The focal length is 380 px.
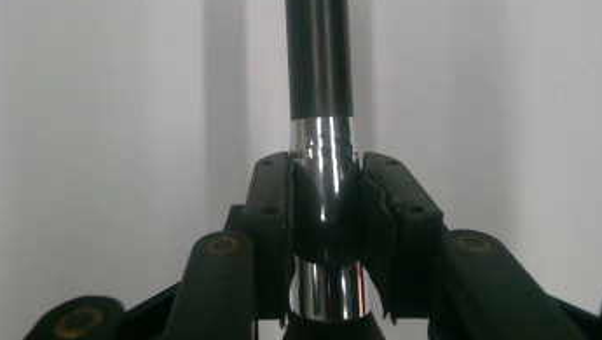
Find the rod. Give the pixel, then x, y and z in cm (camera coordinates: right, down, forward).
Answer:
(320, 54), at (0.4, -2.6, 8.4)

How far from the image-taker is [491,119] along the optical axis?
176 mm

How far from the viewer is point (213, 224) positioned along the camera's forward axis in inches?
6.74

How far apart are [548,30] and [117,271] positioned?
0.742 ft

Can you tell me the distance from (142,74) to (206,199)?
0.062 meters

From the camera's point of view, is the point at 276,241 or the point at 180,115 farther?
the point at 180,115

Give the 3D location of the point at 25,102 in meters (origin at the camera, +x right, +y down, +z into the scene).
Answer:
(-0.120, -0.030, 0.161)

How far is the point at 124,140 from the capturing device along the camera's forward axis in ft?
0.543

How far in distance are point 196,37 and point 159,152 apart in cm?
5.3

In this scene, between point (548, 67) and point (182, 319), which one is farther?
point (548, 67)

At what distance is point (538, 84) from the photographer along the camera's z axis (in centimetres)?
17.6

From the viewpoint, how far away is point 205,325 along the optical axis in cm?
5.0

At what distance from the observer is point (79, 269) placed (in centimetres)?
16.9

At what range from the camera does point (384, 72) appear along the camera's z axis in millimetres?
171

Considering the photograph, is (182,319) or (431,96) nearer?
(182,319)

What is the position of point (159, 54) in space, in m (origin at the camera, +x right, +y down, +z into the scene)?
(-0.062, -0.051, 0.164)

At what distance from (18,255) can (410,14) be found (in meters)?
0.206

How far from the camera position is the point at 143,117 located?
0.543 feet
